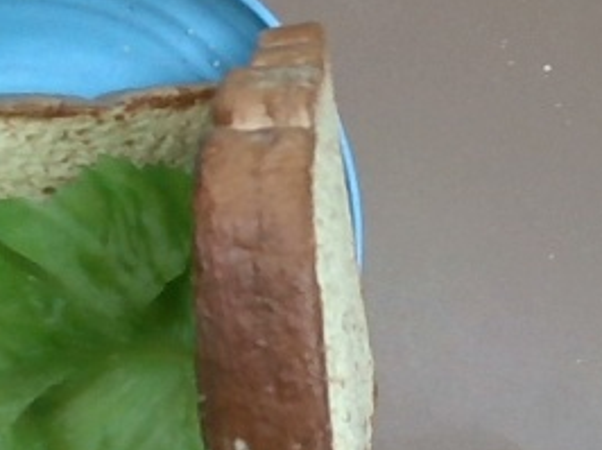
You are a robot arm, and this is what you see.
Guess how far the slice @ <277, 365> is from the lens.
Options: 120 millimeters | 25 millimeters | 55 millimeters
120 millimeters
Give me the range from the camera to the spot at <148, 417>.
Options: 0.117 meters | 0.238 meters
0.238 meters
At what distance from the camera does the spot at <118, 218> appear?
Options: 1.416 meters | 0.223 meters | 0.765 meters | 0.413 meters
0.223 meters
